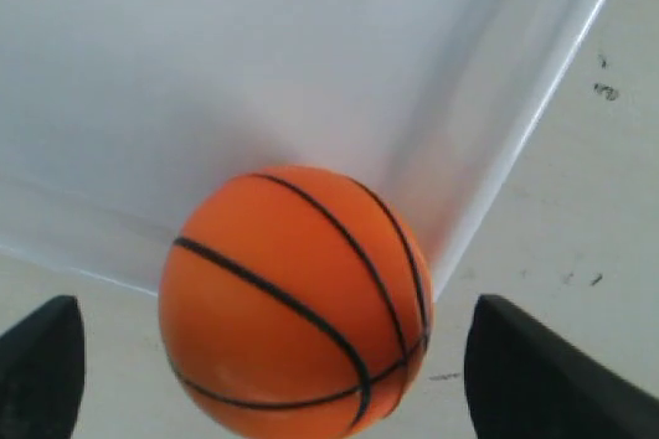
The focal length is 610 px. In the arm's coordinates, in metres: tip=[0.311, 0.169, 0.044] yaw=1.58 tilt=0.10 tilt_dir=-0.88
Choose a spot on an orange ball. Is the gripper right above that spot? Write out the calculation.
Orange ball: pixel (294, 303)
Where the gripper would land: (278, 339)
Error right in the picture: about 0.003 m
Error up in the picture: about 0.013 m
Picture right, in the arm's axes = (cos(yaw), sin(yaw)) = (cos(1.58), sin(1.58)) = (-0.009, 1.000)
Picture up, in the arm's axes = (-sin(yaw), cos(yaw)) = (-1.000, -0.009)
Move = error right * picture right + error up * picture up = 0.003 * (-0.009, 1.000) + 0.013 * (-1.000, -0.009) = (-0.013, 0.003) m
Goal = tip + move = (0.311, 0.169) + (-0.013, 0.003) = (0.298, 0.172) m
Distance to move = sqrt((-0.013)^2 + 0.003^2) = 0.013 m
Lined up (within 0.02 m)? 0.013 < 0.02, so yes
